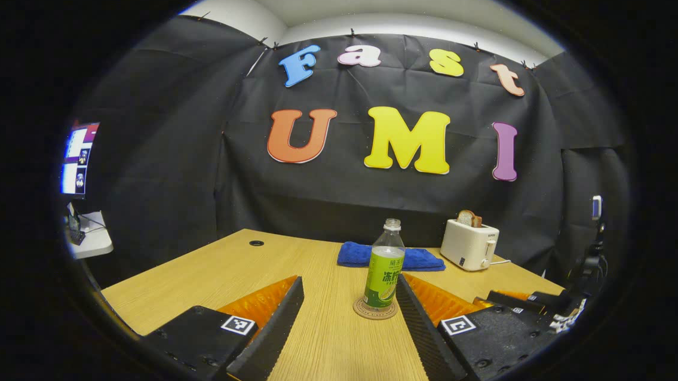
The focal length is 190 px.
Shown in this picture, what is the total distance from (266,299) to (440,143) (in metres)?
0.75

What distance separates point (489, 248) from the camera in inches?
15.89

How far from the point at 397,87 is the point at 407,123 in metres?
0.21

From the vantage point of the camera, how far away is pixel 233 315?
0.07 meters

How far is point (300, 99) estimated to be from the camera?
2.509ft

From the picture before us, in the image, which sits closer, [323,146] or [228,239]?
[228,239]

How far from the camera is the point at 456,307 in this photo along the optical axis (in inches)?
2.91

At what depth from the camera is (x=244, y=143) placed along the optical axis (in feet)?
2.53

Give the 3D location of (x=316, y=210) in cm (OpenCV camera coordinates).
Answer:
(-8.3, 8.4, 70.3)

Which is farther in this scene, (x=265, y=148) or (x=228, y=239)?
(x=265, y=148)

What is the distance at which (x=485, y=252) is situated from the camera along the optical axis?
40.6 centimetres

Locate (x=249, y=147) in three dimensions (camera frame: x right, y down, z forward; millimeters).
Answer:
(-396, -222, 767)

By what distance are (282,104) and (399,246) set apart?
826 millimetres

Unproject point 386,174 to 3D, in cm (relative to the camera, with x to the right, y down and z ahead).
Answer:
(17.1, -6.8, 66.7)

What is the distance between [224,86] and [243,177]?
0.57m

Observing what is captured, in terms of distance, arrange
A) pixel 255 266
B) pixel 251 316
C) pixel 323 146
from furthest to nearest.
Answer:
1. pixel 323 146
2. pixel 255 266
3. pixel 251 316

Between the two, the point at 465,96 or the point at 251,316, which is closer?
the point at 251,316

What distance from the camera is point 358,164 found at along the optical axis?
68.9 centimetres

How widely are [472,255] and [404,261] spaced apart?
20.6 centimetres

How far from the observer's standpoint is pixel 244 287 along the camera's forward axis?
0.30 m

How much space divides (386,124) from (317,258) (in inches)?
23.00

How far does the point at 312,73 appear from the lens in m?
0.77

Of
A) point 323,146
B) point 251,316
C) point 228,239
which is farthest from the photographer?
point 323,146
